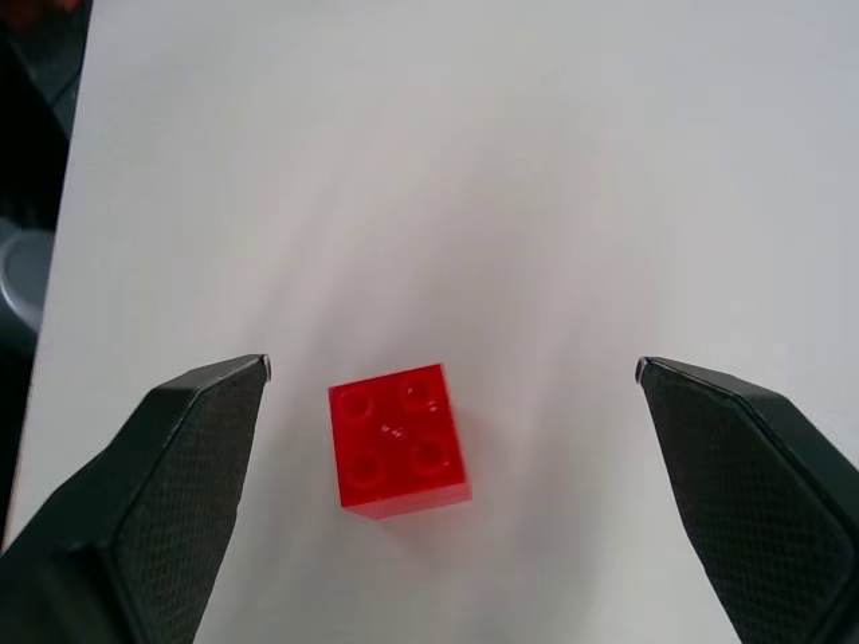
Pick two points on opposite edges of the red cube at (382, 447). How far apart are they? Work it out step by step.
True size: about 3.0 cm
Endpoints: (334, 458), (456, 431)
Size in pixels = sqrt((456 - 334)^2 + (458 - 431)^2) = 125 px
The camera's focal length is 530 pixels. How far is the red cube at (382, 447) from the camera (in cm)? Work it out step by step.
Distance = focal length * true size / size in pixels = 530 * 3.0 / 125 = 12.7 cm
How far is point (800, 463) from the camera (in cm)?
6.2
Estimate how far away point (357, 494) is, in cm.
12.5
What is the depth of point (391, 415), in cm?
13.1
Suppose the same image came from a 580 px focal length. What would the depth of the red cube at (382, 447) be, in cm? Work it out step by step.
Distance = focal length * true size / size in pixels = 580 * 3.0 / 125 = 13.9 cm
